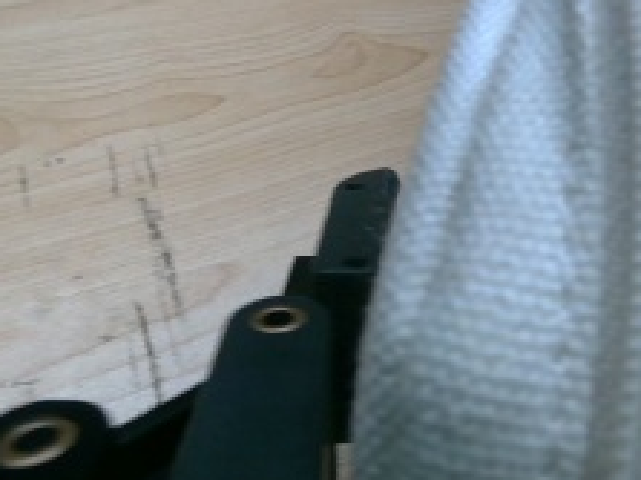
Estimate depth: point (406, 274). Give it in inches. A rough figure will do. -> 3
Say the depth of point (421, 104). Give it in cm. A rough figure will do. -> 19
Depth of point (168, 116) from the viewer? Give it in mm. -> 181
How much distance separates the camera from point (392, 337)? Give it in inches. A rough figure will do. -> 3
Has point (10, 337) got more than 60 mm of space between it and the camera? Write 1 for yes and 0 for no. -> 1
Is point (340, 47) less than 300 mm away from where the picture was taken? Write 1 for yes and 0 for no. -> 1
